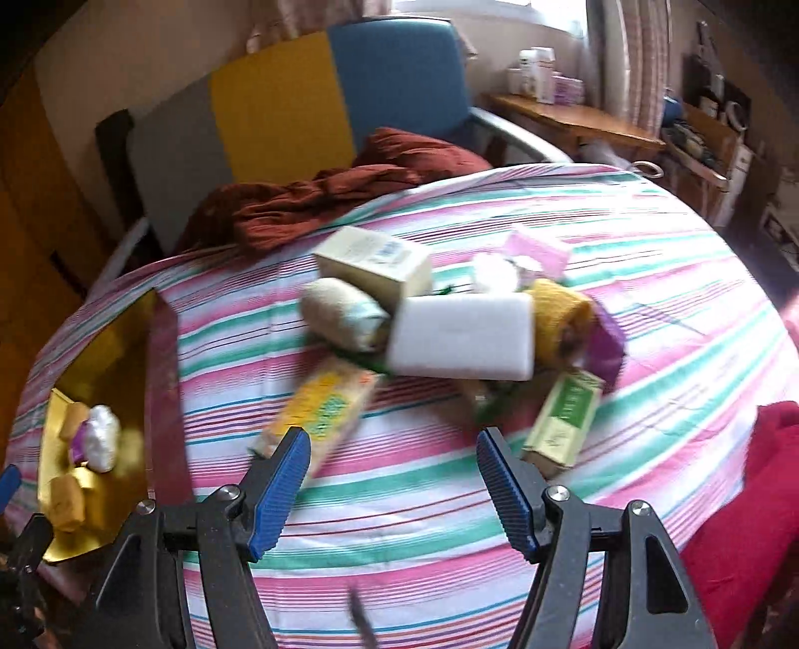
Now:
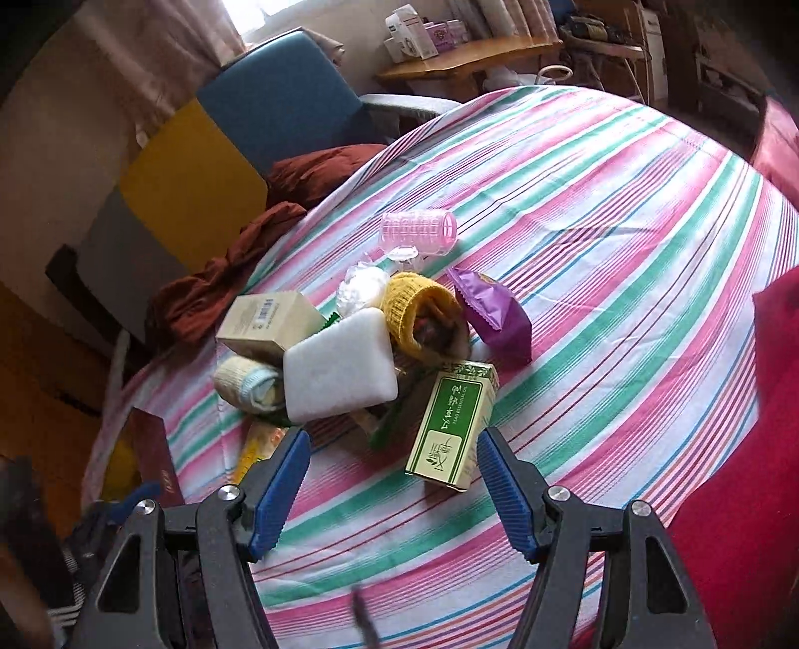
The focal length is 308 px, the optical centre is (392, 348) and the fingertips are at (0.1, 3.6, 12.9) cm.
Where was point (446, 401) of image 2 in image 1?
[565, 396]
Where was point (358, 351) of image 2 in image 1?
[506, 327]
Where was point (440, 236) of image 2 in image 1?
[560, 265]
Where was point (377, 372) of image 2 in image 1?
[522, 351]
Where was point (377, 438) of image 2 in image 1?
[485, 411]
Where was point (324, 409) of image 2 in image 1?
[445, 367]
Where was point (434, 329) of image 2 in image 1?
[572, 335]
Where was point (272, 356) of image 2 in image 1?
[381, 296]
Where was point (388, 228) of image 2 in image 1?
[517, 237]
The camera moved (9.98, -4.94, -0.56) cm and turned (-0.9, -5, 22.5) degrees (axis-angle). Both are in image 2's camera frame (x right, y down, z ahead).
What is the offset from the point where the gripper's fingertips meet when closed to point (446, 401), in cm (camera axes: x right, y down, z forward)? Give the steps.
Same point in image 1: (565, 396)
Lens distortion: too large to triangulate
Depth: about 17.0 cm
Right of the camera = (x - centre x) * depth / focal length = (446 - 392) * 17.0 / 308 = 3.0 cm
Down from the camera = (y - centre y) * depth / focal length = (401 - 348) * 17.0 / 308 = 2.9 cm
From the fingertips = (right, down, depth) - fingertips = (3.0, 2.9, 17.0) - (0.1, 3.6, 12.9) = (2.9, -0.7, 4.1) cm
Would closing now pinch that exact spot? no
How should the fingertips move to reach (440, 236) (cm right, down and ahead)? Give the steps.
Same point in image 1: (560, 265)
Lens distortion: too large to triangulate
Depth: about 24.7 cm
Right of the camera: about 4.0 cm
Down from the camera: about -9.5 cm
From the fingertips = (right, down, depth) - fingertips = (4.0, -9.5, 24.7) - (0.1, 3.6, 12.9) = (3.9, -13.1, 11.8) cm
Would closing now pinch that exact spot? no
